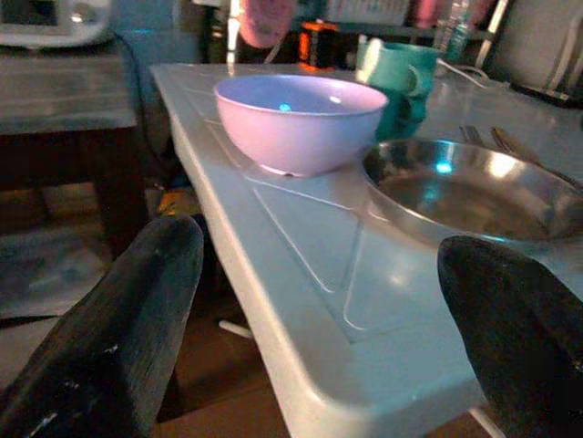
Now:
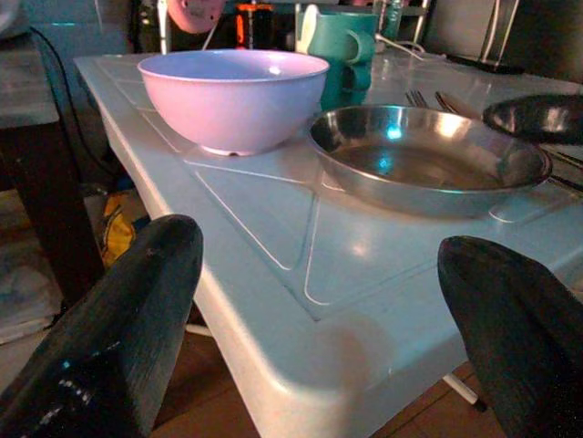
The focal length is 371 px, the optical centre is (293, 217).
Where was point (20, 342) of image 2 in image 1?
hidden
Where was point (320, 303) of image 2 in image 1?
[356, 327]
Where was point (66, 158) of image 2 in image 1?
[137, 158]
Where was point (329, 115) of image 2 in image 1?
[382, 146]
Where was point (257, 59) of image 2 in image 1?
[319, 89]
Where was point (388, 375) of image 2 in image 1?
[412, 402]
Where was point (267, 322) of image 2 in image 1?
[308, 338]
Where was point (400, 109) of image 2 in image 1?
[452, 145]
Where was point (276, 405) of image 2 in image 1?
[309, 413]
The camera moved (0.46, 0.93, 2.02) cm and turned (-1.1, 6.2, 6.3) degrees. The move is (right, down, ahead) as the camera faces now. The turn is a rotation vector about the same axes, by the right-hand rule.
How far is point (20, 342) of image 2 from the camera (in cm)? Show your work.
Match in image 1: hidden, so can't triangulate
Depth by eye: about 74.2 cm
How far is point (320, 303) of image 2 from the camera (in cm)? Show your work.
Match in image 1: (356, 327)
Lens distortion: small
With the camera's turn undone = (356, 327) rotated by (1.1, -6.2, -6.3) degrees = (326, 313)
Parallax in y = 313 - 303 = 10 px
Pixels from centre = 313 - 217 = 96 px
Depth = (focal length * move down - pixels from centre * move ahead) / parallax = (371 * 0.93 - 96 * 2.02) / 10 = (345.03 - 193.92) / 10 = 151.11 / 10 = 15.1 cm
